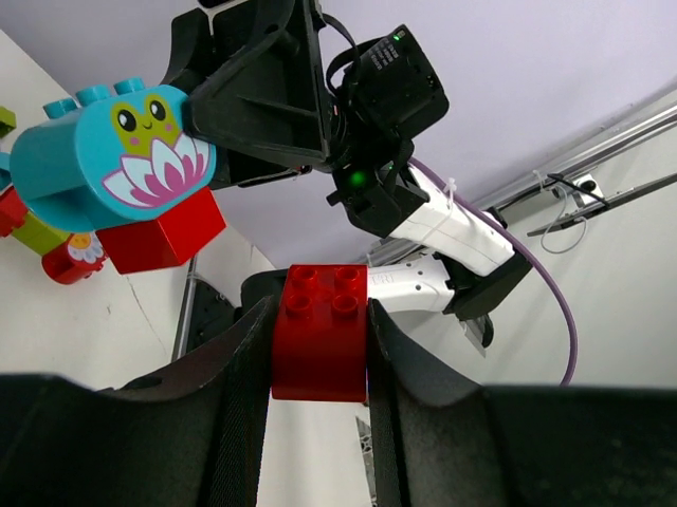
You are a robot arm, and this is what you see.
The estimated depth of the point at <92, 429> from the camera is 1.7 inches.
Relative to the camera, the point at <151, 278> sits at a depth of 20.2 inches.
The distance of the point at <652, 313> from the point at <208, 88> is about 61.9 inches.
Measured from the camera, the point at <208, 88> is 6.2 inches away.
